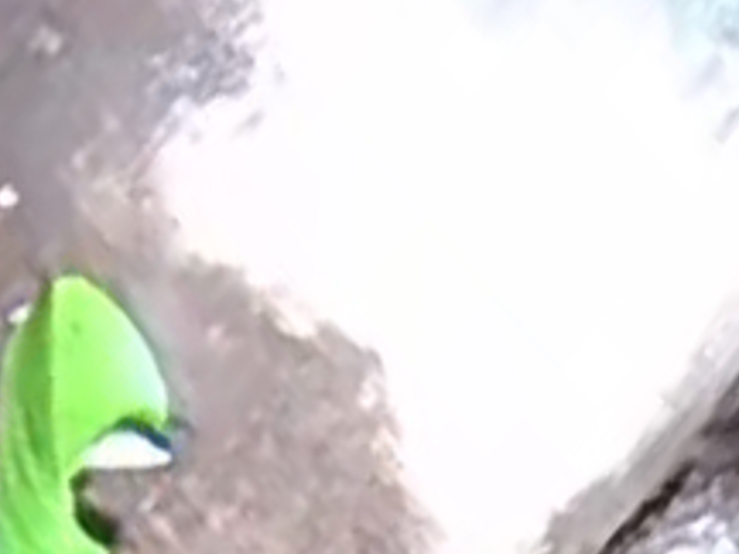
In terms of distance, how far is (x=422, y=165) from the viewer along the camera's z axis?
2.060 feet

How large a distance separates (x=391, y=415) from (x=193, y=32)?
5.71 inches

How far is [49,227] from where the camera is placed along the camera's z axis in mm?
681

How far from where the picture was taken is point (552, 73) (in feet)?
1.99

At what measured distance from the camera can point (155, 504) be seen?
0.64m

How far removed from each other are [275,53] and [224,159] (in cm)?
3.7

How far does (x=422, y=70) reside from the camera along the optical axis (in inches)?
24.60

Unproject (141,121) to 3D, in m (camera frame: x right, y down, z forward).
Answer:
(-0.072, -0.050, 0.675)

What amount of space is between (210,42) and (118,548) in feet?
0.53

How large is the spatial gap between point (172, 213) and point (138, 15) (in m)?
0.07

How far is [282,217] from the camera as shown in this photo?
64.7 centimetres

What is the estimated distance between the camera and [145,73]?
2.227 feet

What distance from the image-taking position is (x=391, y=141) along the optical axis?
631mm

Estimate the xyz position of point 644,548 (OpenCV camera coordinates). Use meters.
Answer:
(0.083, 0.082, 0.621)

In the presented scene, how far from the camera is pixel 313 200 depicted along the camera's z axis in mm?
642

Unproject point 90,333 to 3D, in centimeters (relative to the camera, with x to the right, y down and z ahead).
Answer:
(-8.6, 1.7, 66.1)
